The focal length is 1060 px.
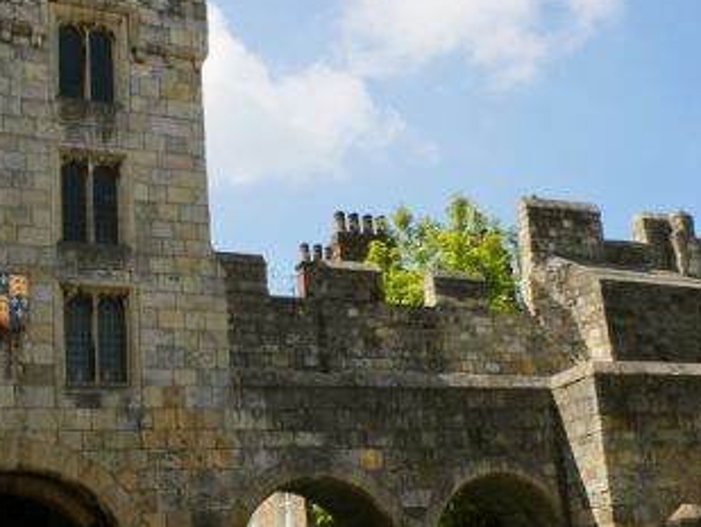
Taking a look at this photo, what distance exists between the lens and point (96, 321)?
16.2 meters

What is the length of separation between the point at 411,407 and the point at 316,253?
19215 millimetres

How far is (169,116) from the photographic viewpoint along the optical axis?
17707mm

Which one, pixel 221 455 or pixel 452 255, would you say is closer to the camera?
pixel 221 455

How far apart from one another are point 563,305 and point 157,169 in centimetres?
957

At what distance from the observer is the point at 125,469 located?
15.5 metres

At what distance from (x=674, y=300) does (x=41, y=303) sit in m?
13.6

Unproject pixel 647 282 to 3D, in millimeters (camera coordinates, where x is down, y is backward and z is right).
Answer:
(433, -22518, 6288)

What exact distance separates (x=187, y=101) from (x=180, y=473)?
6.24 meters

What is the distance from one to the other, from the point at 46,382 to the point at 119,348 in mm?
1311

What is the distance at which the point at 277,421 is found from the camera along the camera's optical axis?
1708cm

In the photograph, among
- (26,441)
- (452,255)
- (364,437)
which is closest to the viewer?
(26,441)

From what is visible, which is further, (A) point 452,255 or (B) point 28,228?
(A) point 452,255

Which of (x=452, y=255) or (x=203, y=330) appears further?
(x=452, y=255)

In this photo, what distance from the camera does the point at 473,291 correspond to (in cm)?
2183

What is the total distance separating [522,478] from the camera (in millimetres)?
19064

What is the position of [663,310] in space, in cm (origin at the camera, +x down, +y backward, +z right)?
(101, -2259, 666)

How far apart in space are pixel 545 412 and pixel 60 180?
9637 millimetres

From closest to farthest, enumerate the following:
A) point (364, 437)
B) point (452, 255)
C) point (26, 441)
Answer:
point (26, 441) < point (364, 437) < point (452, 255)

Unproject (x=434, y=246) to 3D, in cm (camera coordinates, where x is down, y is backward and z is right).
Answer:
(-52, -3505, 276)

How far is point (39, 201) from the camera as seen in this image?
16290 mm

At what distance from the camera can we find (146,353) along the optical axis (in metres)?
16.2

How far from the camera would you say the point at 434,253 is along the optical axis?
34.9 metres
